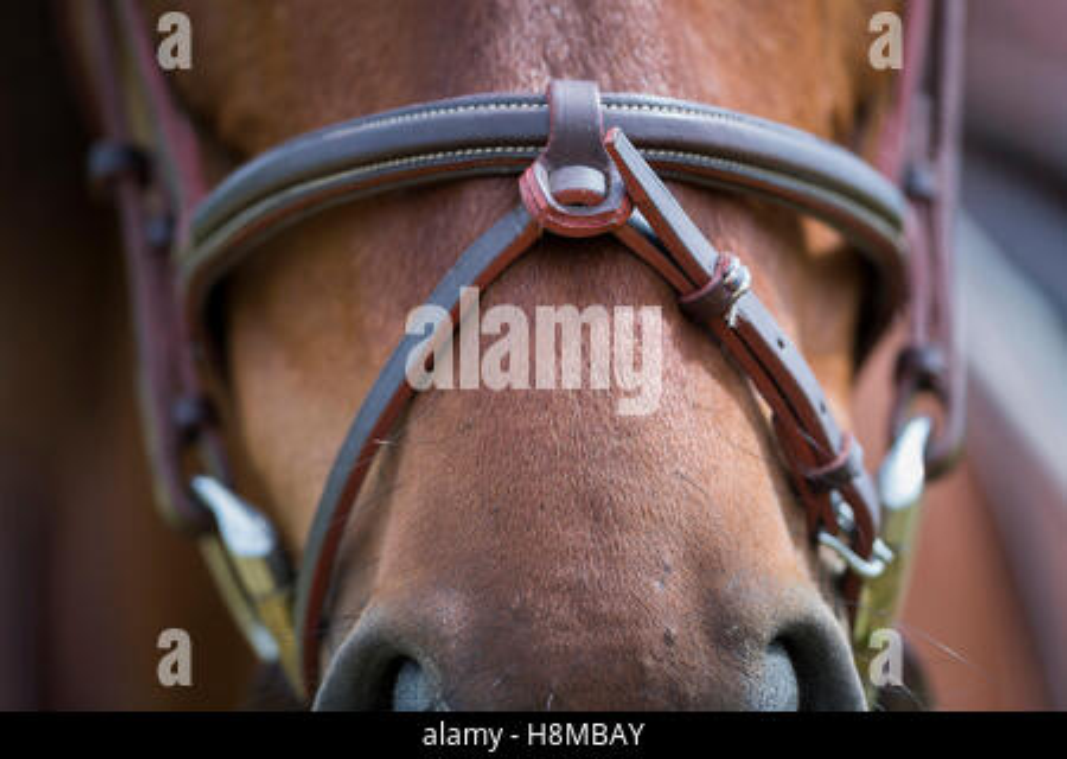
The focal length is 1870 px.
### I'd like to know the width of the leather bridle strap at x=520, y=145. No need to be exact. Don't use digits.
two centimetres

